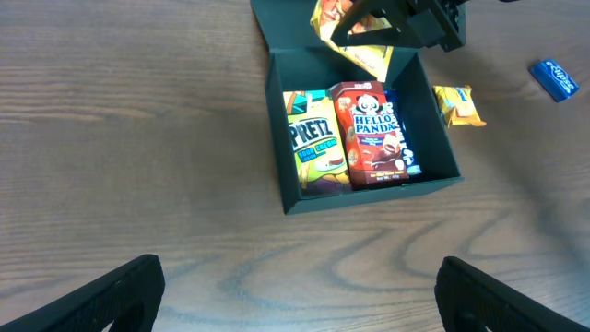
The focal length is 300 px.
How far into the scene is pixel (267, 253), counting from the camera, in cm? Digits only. 35.2
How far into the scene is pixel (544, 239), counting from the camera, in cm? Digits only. 42.7
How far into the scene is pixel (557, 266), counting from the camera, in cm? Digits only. 41.7
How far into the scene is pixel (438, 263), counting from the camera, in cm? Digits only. 38.6
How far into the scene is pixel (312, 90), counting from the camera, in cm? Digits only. 40.2
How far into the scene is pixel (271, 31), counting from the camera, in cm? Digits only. 38.4
